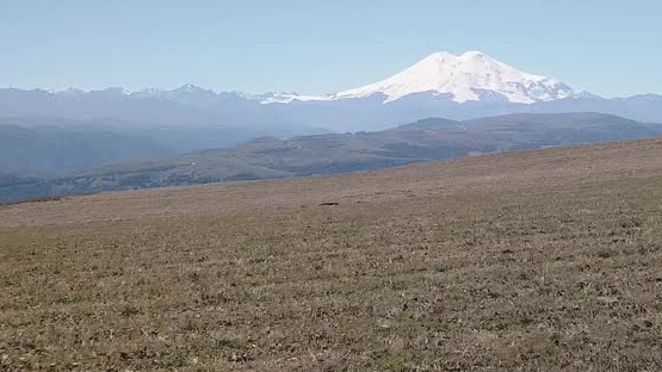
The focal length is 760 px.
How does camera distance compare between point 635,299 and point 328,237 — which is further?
point 328,237

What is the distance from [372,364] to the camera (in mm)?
12529

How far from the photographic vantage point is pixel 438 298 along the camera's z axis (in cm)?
1666

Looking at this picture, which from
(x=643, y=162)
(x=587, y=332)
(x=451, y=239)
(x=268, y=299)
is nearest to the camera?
(x=587, y=332)

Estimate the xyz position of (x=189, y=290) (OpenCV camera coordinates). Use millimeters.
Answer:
(-3405, 2568, 20002)

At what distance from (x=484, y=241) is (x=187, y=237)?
1290 cm

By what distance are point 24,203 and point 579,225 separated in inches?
2308

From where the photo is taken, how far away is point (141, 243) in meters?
30.8

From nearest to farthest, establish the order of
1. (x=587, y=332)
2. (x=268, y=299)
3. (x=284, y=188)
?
1. (x=587, y=332)
2. (x=268, y=299)
3. (x=284, y=188)

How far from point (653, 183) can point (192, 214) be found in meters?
27.1

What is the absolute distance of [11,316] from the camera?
709 inches

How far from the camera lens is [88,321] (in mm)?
17165

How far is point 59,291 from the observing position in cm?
2084

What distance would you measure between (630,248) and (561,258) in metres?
2.14

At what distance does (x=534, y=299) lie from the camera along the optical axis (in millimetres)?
15819

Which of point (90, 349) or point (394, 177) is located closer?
point (90, 349)

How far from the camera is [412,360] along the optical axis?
12.5 meters

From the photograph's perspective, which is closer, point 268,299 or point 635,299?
point 635,299

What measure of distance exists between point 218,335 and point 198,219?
2627 centimetres

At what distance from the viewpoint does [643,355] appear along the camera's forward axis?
1157cm

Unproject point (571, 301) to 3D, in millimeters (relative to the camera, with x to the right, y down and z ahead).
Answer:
(5029, 2403, 15434)

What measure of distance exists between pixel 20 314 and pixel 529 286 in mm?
11294

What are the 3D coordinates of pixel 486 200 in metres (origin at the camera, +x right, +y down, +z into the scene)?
(8.18, 0.80, 39.12)
